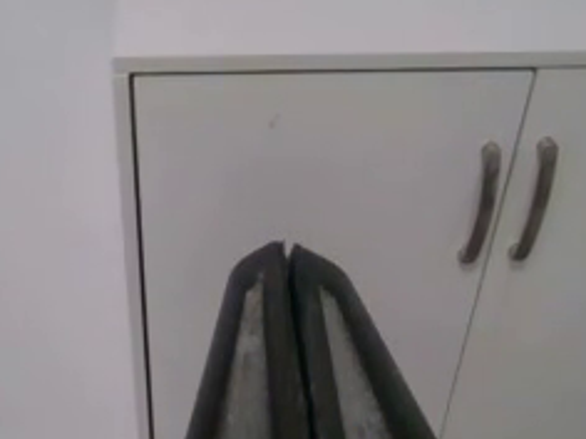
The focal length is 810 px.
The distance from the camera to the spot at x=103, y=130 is 27.4 in.
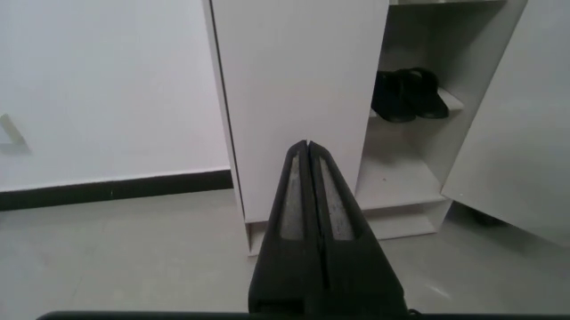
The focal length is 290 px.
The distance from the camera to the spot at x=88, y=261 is 25.8 in.
